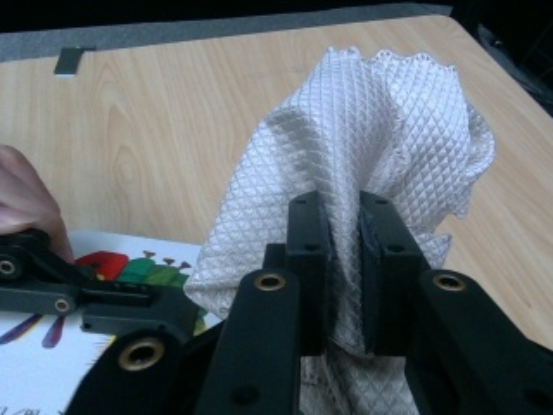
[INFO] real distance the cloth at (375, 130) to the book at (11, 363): 143 millimetres
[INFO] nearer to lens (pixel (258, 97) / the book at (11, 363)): the book at (11, 363)
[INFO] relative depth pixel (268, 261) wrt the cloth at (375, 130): -22 millimetres
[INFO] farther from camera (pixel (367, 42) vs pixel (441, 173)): pixel (367, 42)
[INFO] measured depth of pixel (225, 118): 388 millimetres
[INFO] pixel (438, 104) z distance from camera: 119 millimetres
